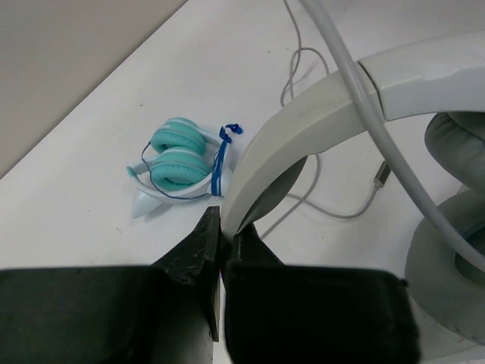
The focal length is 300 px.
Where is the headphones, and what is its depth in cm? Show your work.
Location: (183, 176)
Opposite edges: (129, 174), (229, 149)
Size in pixels = √((229 - 129)² + (174 - 149)²) = 103 px
True size ≈ 16.1 cm
Distance = focal length × true size / size in pixels = 300 × 16.1 / 103 = 46.9 cm
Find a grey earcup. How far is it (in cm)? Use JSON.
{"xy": [455, 134], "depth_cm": 9.3}
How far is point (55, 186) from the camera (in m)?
0.56
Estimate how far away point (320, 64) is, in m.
0.55
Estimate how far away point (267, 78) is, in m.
0.56
